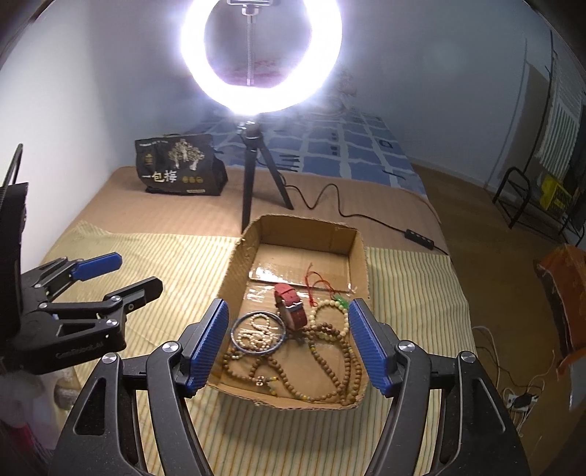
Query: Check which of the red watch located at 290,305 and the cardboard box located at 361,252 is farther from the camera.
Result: the cardboard box
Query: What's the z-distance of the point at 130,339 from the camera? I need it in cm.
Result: 25.1 cm
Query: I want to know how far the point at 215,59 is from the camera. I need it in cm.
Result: 25.5 cm
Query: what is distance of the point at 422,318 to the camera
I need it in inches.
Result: 11.4 in
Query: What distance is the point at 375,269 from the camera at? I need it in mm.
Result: 360 mm
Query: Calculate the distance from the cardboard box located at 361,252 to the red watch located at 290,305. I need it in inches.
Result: 5.3 in
